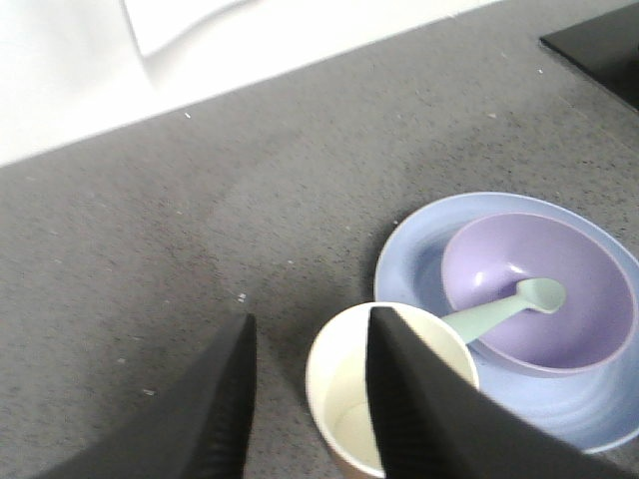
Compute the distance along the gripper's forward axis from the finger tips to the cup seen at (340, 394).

13.8 centimeters

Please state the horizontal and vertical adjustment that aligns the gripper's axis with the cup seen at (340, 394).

Right 2.1 centimeters, then down 13.8 centimeters

